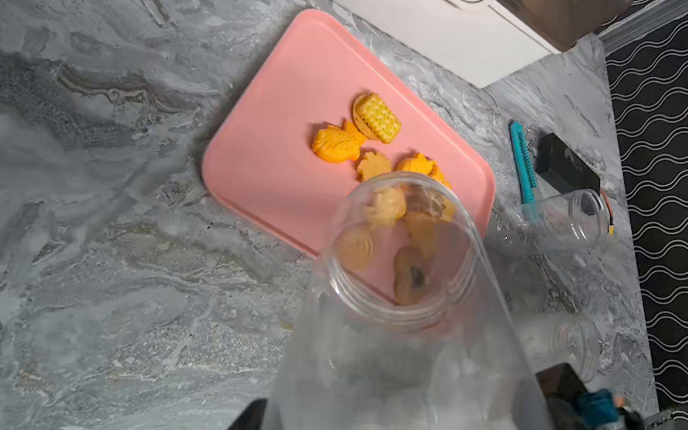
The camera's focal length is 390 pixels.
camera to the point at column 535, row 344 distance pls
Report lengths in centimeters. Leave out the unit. 49
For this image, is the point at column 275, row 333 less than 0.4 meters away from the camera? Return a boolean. true
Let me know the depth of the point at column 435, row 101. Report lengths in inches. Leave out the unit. 19
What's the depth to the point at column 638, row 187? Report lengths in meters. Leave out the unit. 0.73
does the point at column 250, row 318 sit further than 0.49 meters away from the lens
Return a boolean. false
